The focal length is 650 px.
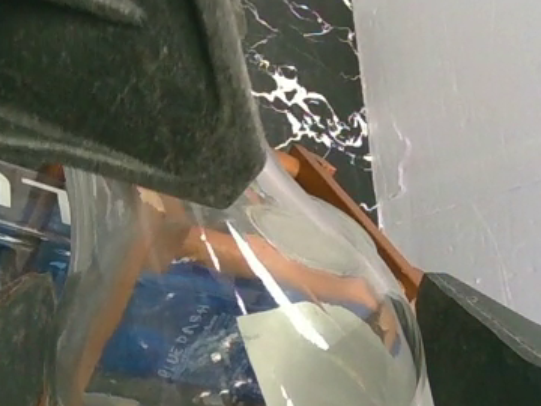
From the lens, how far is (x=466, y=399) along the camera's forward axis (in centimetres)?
11.8

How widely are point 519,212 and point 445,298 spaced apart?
15.08 inches

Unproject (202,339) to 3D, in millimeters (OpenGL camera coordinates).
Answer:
(-12, -24, -116)

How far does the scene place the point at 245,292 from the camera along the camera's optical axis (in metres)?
0.118

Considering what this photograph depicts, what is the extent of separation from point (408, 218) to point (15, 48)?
51.4 cm

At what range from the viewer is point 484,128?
1.699ft

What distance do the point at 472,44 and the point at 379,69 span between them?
10.3 centimetres

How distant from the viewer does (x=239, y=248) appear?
120mm

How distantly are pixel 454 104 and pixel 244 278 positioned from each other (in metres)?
0.464

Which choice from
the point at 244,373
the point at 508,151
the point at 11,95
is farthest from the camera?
the point at 508,151

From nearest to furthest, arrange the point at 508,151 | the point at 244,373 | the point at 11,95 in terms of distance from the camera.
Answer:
the point at 11,95 < the point at 244,373 < the point at 508,151

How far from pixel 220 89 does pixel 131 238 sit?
44 millimetres

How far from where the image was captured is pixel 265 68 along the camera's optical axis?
559 mm

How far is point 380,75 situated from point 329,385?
0.529 metres

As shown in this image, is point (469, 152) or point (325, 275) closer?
point (325, 275)

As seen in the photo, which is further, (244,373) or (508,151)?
(508,151)

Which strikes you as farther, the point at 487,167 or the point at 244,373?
the point at 487,167

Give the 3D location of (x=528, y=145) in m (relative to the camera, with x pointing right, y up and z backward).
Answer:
(0.189, 0.043, -0.486)

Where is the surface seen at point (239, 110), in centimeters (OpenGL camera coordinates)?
(-0.4, 1.2, -8.7)

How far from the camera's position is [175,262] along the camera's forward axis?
0.117 metres

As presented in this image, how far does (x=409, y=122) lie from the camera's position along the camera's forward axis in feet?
1.905

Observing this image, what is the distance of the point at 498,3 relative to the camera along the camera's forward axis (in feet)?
1.721

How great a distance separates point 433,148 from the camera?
55.4 cm
